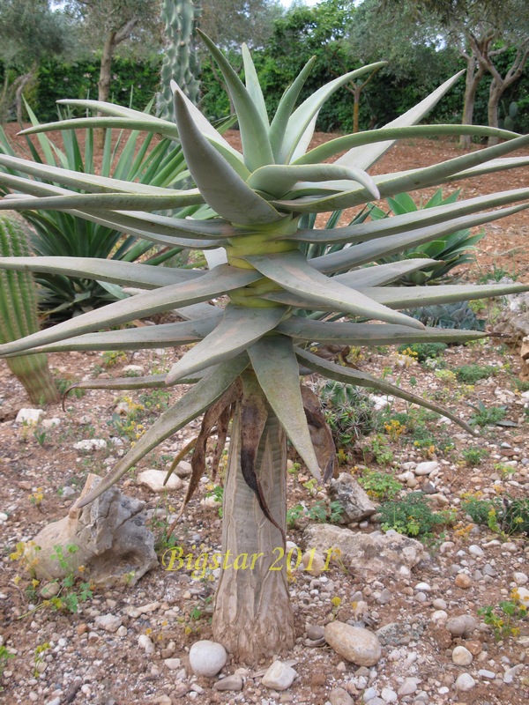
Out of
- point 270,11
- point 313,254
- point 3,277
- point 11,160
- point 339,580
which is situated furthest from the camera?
point 270,11

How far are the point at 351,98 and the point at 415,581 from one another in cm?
1729

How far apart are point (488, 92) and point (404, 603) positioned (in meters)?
16.5

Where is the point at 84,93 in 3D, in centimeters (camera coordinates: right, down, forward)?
(-536, -769, 1789)

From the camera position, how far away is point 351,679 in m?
1.62

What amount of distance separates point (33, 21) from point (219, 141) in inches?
601

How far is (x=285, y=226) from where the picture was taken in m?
1.18

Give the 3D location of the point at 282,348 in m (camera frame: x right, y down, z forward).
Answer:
(0.04, -0.01, 1.24)

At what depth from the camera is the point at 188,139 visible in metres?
0.83

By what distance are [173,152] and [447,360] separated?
2295 millimetres

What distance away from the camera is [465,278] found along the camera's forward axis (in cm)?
505

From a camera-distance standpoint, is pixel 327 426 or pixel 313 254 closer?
pixel 327 426

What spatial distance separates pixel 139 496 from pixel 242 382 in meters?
1.34

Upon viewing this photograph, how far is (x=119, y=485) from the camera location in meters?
2.54

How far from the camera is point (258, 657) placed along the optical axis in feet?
5.52

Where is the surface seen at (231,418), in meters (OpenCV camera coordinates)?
(-0.08, 0.17, 1.52)

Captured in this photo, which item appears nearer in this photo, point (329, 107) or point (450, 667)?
point (450, 667)

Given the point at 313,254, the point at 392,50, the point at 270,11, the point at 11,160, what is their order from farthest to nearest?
the point at 270,11
the point at 392,50
the point at 313,254
the point at 11,160

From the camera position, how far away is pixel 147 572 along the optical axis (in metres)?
2.05

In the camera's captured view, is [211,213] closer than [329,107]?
Yes

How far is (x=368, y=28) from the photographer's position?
45.6 ft

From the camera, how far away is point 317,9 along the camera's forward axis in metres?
17.4

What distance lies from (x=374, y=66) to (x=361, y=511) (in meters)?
1.65
